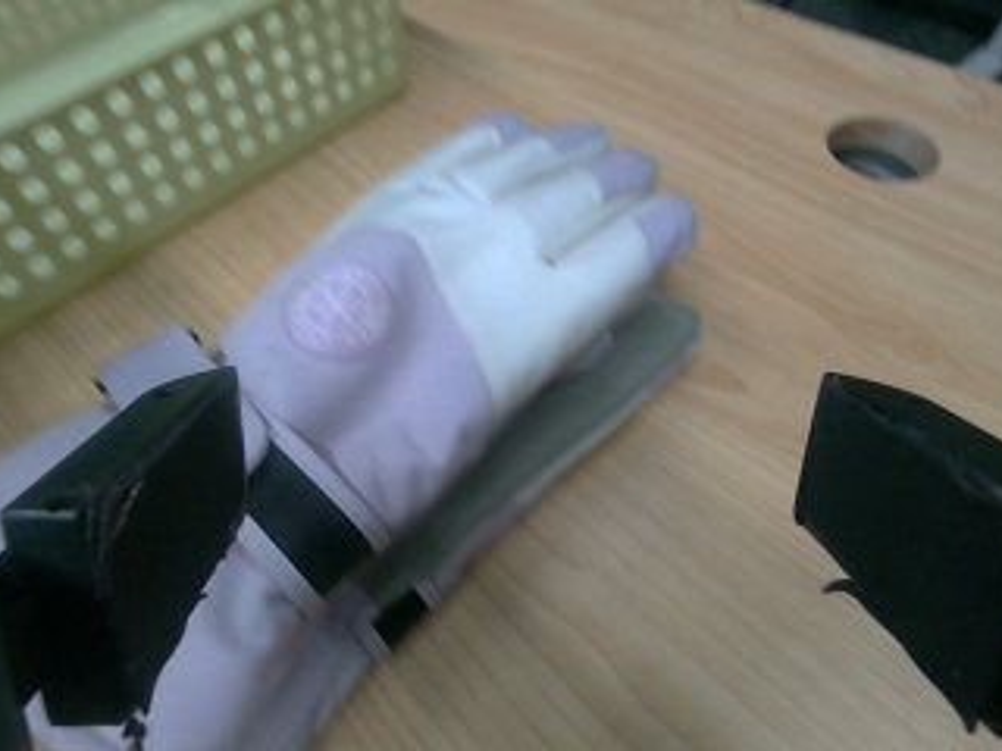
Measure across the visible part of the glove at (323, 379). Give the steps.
Actual size: about 7.3 cm
Endpoints: (249, 312), (442, 486)
Size in pixels = sqrt((442 - 249)^2 + (486 - 312)^2) = 260 px
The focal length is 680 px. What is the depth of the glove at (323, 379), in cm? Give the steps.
Distance = focal length * actual size / size in pixels = 680 * 7.3 / 260 = 19.1 cm
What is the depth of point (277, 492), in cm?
15.5
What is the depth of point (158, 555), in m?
0.070
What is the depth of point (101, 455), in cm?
6.9
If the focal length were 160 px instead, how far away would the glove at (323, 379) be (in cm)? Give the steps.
Distance = focal length * actual size / size in pixels = 160 * 7.3 / 260 = 4.5 cm
